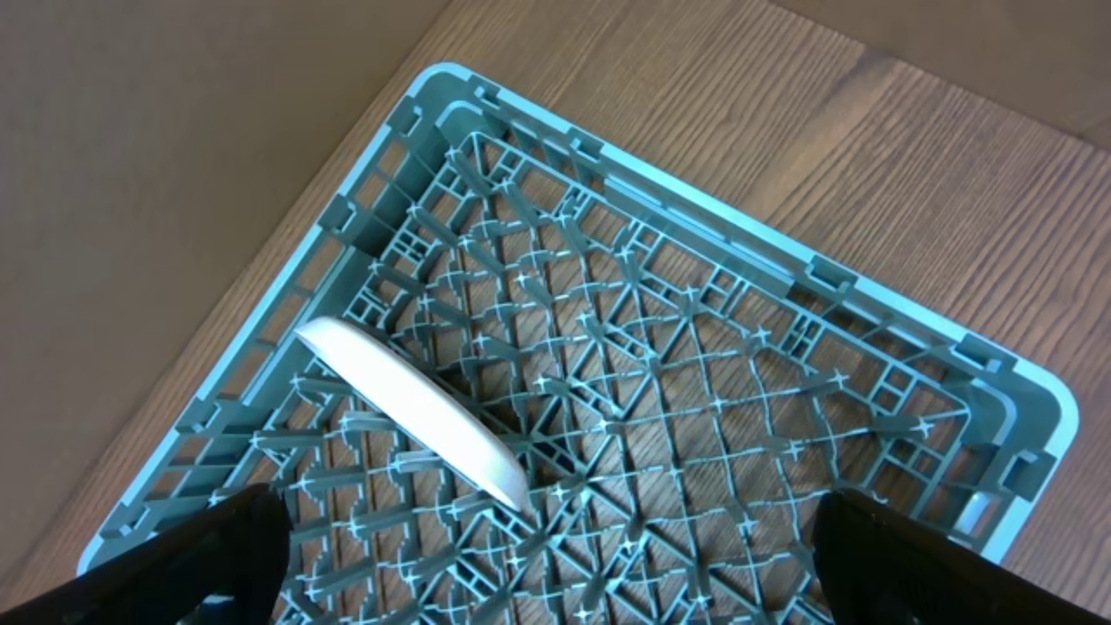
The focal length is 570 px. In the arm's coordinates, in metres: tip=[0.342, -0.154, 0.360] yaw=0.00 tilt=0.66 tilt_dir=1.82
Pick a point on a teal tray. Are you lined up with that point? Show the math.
Teal tray: pixel (707, 381)
Going straight down, the gripper lands at: (639, 447)
Gap right in the picture ≈ 0.053 m
Gap up in the picture ≈ 0.050 m
Picture right, in the arm's axes = (cos(yaw), sin(yaw)) = (cos(0.00), sin(0.00)) = (1.000, 0.000)
Picture up, in the arm's axes = (-sin(yaw), cos(yaw)) = (0.000, 1.000)
Move = gap right · picture right + gap up · picture up = 0.053 · (1.000, 0.000) + 0.050 · (0.000, 1.000) = (0.053, 0.050) m
Target = tip + move = (0.342, -0.154) + (0.053, 0.050) = (0.395, -0.104) m
Length of the move = √(0.053² + 0.050²) = 0.073 m
Lined up (within 0.02 m)? 0.073 ≥ 0.02, so no
